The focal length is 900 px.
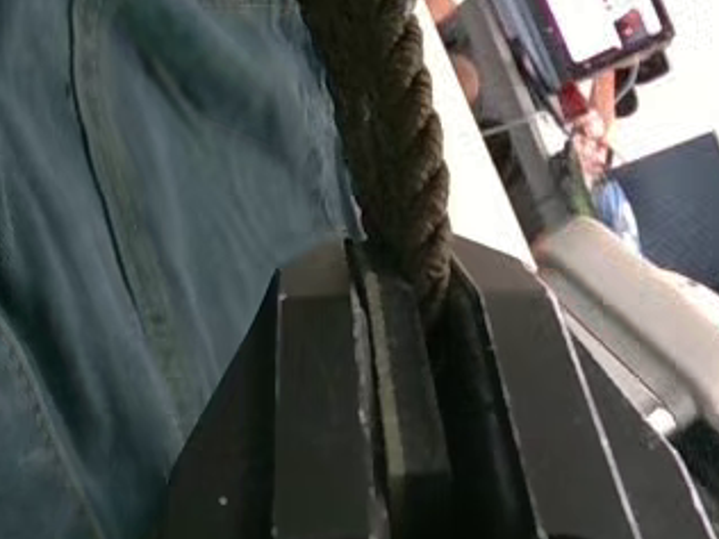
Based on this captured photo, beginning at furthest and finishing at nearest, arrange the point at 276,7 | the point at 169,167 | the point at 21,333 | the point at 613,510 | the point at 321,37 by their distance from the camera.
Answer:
the point at 276,7 > the point at 169,167 > the point at 21,333 > the point at 321,37 > the point at 613,510

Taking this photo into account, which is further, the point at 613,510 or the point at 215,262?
the point at 215,262

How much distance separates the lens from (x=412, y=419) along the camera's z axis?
66 millimetres

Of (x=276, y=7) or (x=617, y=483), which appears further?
(x=276, y=7)

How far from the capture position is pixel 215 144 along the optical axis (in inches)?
12.69

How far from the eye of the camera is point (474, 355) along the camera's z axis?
6.9 cm

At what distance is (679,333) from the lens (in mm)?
156

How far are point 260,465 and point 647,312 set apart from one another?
11.2 cm

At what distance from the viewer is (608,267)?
16.4 centimetres

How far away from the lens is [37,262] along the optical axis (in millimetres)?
209

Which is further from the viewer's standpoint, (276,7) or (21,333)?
(276,7)

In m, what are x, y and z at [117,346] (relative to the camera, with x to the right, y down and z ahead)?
(-0.060, 0.019, 0.222)

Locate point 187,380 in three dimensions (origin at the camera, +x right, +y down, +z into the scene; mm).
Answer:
(-49, 31, 255)

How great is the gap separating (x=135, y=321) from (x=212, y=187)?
0.086 meters

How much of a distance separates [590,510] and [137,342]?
187 mm

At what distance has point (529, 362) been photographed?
68 millimetres

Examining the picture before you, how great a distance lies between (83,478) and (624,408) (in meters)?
0.159

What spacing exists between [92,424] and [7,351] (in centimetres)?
2.8

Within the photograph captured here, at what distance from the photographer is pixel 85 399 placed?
8.19 inches

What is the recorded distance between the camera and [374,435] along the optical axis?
0.064 metres

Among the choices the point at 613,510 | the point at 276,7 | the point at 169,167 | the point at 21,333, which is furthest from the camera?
the point at 276,7

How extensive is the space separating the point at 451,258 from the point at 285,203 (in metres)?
0.290

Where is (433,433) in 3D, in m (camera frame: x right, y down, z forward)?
(0.005, 0.012, 0.066)
